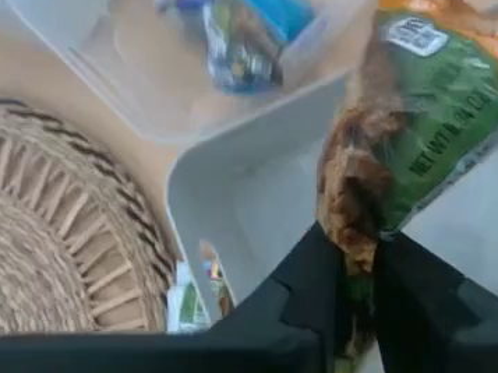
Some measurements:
left or right the granola bar at pixel (437, 99) ... right
